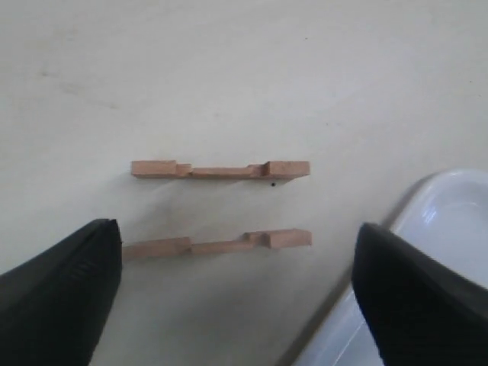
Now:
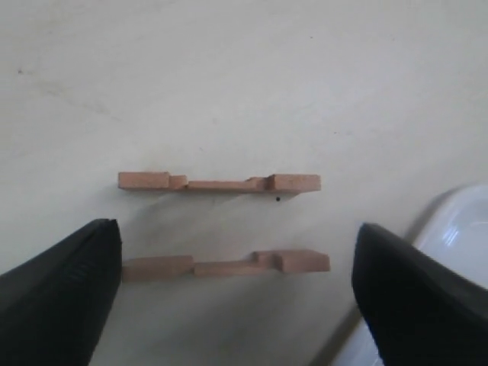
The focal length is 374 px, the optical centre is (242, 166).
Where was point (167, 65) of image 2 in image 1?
[172, 66]
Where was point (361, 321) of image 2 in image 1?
[347, 291]
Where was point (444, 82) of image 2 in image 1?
[424, 78]
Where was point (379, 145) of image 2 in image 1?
[363, 135]
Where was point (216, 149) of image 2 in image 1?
[217, 141]
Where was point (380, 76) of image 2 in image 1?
[365, 73]
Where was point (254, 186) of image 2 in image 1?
[251, 172]
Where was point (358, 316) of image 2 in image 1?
[344, 287]
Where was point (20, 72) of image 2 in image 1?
[41, 73]
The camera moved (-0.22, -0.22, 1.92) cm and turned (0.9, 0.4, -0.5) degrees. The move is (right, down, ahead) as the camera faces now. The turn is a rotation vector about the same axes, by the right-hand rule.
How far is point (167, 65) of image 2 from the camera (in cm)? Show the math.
Match in image 1: (172, 66)
Lens distortion: small
Without the rotation = (172, 66) rotated by (-0.9, -0.4, 0.5) degrees = (170, 72)
Disparity in y = 72 - 65 = 7 px, too small to triangulate
Depth by eye ≈ 16.6 cm
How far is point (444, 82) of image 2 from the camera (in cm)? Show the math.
Match in image 1: (424, 78)
Lens distortion: small
Without the rotation = (424, 78) rotated by (-0.9, -0.4, 0.5) degrees = (421, 86)
Disparity in x = 421 - 444 = -23 px
Pixels from centre = 421 - 242 = 179 px
Depth = (focal length * move right - pixels from centre * move ahead) / disparity = (374 * (-0.22) - 179 * 1.92) / (-23) = (-82.28 - 343.68) / (-23) = -425.96 / (-23) = 18.5 cm
